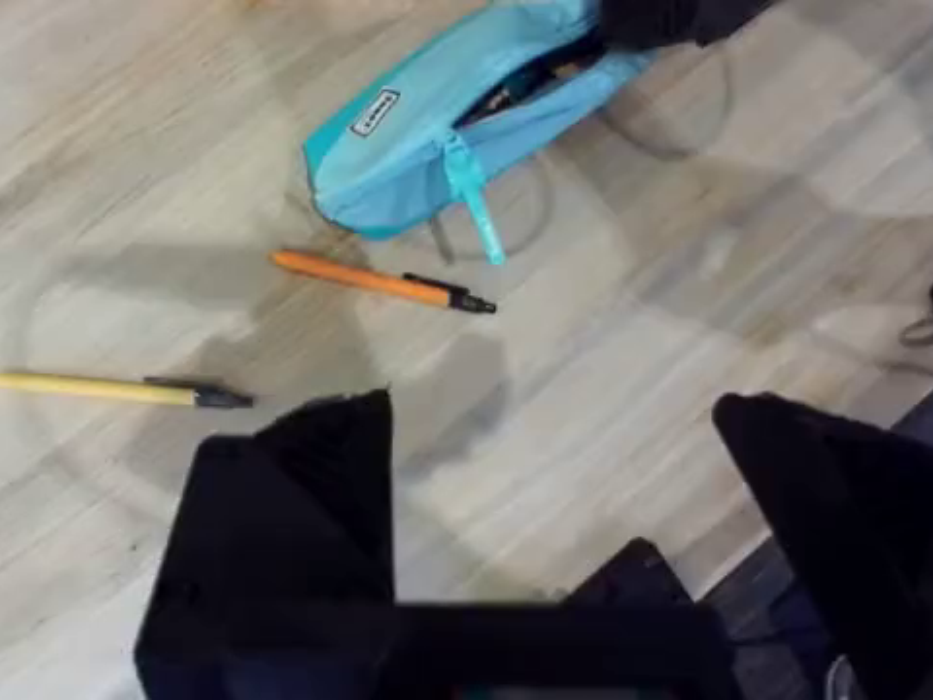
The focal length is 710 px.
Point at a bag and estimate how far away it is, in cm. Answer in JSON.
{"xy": [407, 154], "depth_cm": 35.9}
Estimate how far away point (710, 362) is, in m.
0.508
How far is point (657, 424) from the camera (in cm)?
50.1
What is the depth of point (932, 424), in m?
0.552
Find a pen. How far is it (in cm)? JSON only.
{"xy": [424, 290], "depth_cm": 45.0}
